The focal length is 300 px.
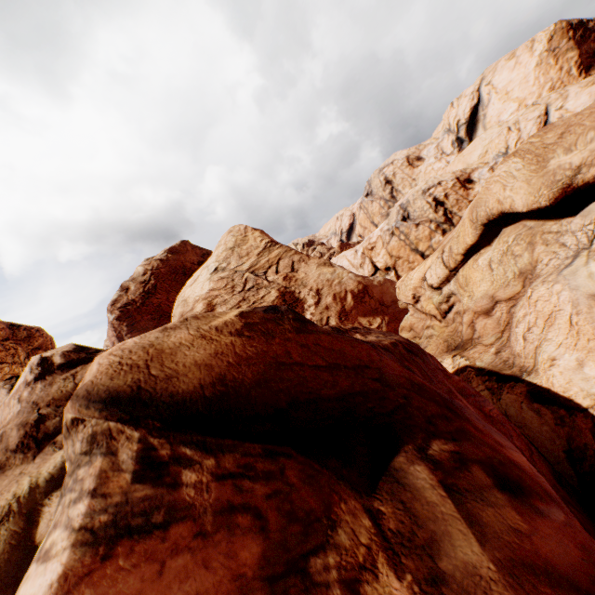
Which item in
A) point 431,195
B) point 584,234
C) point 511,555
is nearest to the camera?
point 511,555

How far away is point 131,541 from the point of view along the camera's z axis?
10.5 ft

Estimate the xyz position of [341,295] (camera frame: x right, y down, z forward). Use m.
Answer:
(4.84, -0.25, 32.59)

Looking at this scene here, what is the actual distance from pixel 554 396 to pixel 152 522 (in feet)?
47.2

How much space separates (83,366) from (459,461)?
8.76 meters

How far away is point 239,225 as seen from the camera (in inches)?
1734

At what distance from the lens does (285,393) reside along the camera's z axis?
16.2 feet

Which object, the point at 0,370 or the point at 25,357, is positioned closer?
the point at 0,370

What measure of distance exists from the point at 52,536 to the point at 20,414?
4.99 meters

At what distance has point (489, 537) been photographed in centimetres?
367

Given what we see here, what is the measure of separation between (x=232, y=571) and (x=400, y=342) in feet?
28.3

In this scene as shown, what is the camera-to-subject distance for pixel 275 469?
4.23m

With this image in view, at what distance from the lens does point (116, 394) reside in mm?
4602

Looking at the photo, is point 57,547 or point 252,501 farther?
point 252,501

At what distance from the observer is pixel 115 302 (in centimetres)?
5034

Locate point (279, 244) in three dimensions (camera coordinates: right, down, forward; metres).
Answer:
(-2.46, -7.12, 40.31)

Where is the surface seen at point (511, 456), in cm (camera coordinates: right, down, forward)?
(401, 296, 556)

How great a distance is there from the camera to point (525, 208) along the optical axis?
13.8 m

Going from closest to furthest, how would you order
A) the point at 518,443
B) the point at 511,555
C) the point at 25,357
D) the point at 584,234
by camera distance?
the point at 511,555 < the point at 518,443 < the point at 584,234 < the point at 25,357

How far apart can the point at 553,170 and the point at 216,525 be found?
17.1 m

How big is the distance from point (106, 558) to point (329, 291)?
100 ft

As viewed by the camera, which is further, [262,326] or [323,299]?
[323,299]

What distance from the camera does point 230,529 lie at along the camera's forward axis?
11.9ft
